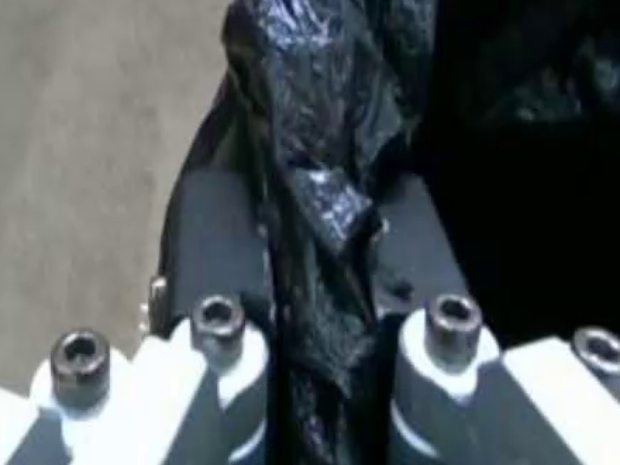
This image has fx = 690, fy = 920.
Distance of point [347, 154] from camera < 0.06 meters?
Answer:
no
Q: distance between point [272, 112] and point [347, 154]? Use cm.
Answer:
approximately 1.3 centimeters
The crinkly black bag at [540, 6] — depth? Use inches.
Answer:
approximately 6.6 inches
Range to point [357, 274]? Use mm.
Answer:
approximately 103 millimeters
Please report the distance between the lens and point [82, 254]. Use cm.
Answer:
approximately 62.5 centimeters
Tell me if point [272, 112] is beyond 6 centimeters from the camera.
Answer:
yes
